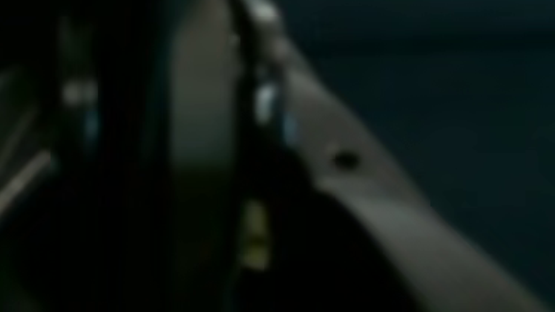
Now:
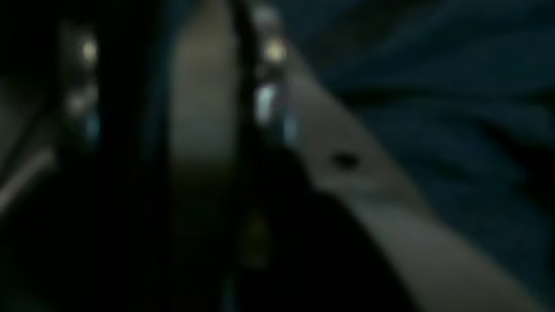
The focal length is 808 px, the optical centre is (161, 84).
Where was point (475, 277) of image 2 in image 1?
on the gripper
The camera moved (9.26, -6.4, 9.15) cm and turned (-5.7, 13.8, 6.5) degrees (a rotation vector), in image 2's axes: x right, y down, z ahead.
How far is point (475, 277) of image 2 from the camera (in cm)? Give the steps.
In image 1: it moves with the camera, so can't triangulate
Estimated depth ≈ 7.2 cm
